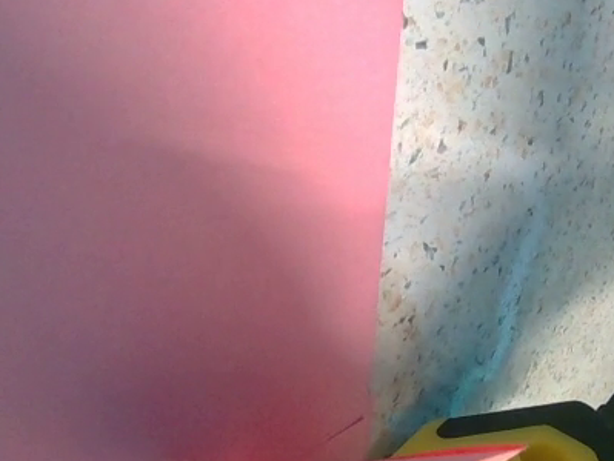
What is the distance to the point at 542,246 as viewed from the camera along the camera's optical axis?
0.590ft

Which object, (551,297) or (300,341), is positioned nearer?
(300,341)

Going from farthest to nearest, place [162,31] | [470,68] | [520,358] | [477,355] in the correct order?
[520,358] > [477,355] > [470,68] > [162,31]

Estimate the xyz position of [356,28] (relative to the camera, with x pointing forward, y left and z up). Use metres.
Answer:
(0.087, -0.007, 0.029)

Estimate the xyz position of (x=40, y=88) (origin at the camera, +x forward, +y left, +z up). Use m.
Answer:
(0.059, 0.025, 0.013)

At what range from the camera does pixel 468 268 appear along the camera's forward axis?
0.145 metres

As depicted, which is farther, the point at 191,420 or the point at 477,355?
the point at 477,355

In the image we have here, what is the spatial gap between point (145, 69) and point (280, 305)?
4.1 cm

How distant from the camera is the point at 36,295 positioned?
0.212 feet

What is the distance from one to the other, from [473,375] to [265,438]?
91 millimetres

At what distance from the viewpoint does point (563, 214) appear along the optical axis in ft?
0.607

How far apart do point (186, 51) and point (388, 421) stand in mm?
102

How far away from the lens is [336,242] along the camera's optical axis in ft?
0.324

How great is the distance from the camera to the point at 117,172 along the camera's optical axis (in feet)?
0.220

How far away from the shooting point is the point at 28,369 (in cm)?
6.6

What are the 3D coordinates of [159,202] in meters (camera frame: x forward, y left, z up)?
(0.072, 0.017, 0.003)

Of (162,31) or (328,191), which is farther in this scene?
(328,191)

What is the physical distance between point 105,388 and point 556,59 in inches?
5.02

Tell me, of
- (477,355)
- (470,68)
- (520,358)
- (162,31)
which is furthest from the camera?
(520,358)

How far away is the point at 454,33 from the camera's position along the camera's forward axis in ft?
0.361

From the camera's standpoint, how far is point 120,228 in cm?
6.9

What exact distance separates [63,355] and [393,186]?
65 mm

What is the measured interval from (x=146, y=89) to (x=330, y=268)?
0.145 ft
